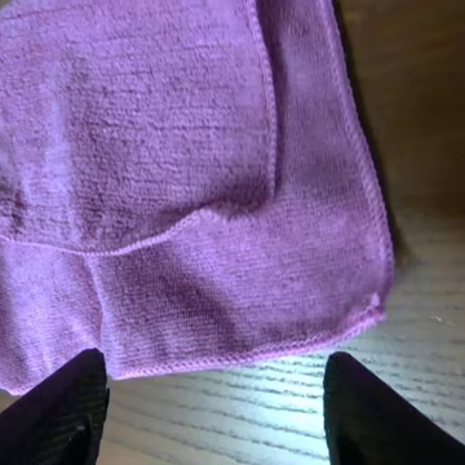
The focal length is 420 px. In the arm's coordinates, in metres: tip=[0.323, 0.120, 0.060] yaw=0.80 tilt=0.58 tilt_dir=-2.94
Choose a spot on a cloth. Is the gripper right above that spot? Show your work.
Cloth: pixel (111, 160)
Going straight down, the gripper lands at: (301, 308)
Error right in the picture: about -0.083 m
Error up in the picture: about 0.054 m
Picture right, in the arm's axes = (cos(yaw), sin(yaw)) = (cos(0.80), sin(0.80)) = (0.697, 0.717)
Picture up, in the arm's axes = (-sin(yaw), cos(yaw)) = (-0.717, 0.697)
Move = error right * picture right + error up * picture up = -0.083 * (0.697, 0.717) + 0.054 * (-0.717, 0.697) = (-0.097, -0.022) m
Target = tip + move = (0.323, 0.120) + (-0.097, -0.022) = (0.226, 0.098) m
Distance to move = sqrt((-0.097)^2 + (-0.022)^2) = 0.099 m
Lined up (within 0.02 m)? 0.099 >= 0.02, so no
